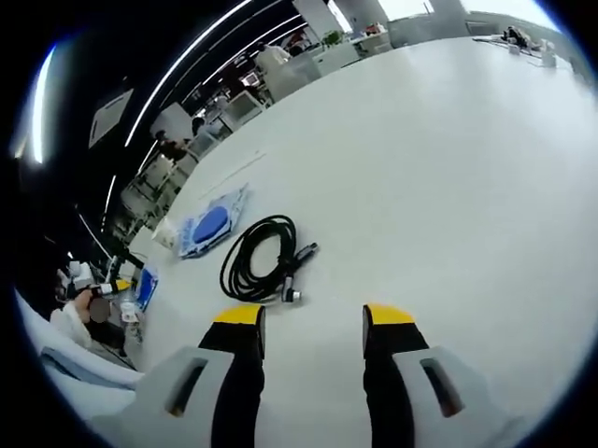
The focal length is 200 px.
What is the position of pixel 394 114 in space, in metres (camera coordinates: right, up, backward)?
(0.140, 0.171, -0.269)

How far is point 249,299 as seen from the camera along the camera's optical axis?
0.186m

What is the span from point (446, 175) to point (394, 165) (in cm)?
6.3

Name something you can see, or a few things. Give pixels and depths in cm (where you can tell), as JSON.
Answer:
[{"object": "blue packet", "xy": [210, 222], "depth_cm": 36.0}, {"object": "coiled black cable", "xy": [260, 257]}]

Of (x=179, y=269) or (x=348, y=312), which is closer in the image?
(x=348, y=312)

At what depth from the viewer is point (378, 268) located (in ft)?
0.497

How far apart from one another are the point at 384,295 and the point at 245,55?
12.277 ft

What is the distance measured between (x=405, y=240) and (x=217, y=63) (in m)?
6.239

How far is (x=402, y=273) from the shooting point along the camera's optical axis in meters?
0.137

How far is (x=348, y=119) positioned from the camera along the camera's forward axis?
1.095 ft

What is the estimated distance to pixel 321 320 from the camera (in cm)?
14.9

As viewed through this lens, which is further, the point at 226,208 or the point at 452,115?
the point at 226,208

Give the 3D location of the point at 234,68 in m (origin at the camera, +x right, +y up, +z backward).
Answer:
(-1.246, 2.523, -2.433)

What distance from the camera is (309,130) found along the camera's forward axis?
39.5 cm

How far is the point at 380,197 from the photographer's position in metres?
0.193

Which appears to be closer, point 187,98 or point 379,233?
point 379,233

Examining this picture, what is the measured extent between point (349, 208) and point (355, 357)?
145 mm

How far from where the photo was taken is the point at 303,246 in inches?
8.29
